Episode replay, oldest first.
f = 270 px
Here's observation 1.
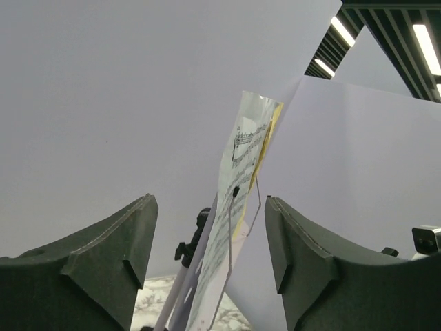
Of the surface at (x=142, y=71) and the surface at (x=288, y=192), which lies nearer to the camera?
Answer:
the surface at (x=142, y=71)
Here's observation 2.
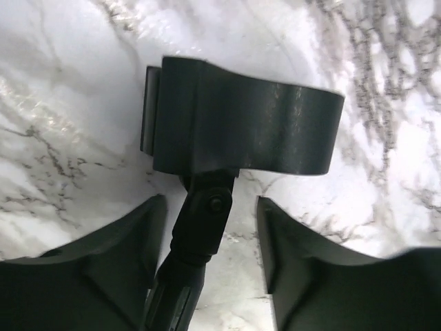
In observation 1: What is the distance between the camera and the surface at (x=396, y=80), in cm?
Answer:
136.6 centimeters
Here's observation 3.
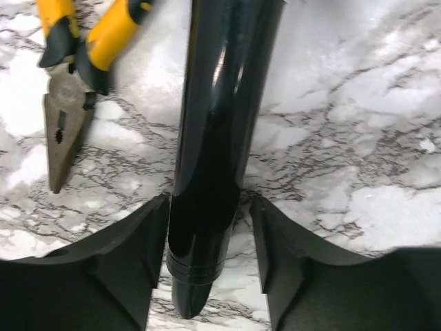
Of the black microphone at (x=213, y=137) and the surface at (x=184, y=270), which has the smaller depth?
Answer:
the black microphone at (x=213, y=137)
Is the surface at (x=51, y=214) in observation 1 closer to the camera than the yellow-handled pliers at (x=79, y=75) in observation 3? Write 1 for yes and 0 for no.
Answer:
0
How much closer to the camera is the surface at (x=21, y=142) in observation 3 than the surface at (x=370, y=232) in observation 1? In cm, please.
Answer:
63.1 centimeters
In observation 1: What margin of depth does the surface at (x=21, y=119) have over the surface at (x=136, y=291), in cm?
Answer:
47.4 centimeters
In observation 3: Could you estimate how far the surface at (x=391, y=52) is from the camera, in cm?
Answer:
12.1 centimeters
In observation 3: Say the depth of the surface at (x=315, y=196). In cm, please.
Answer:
14.8 centimeters
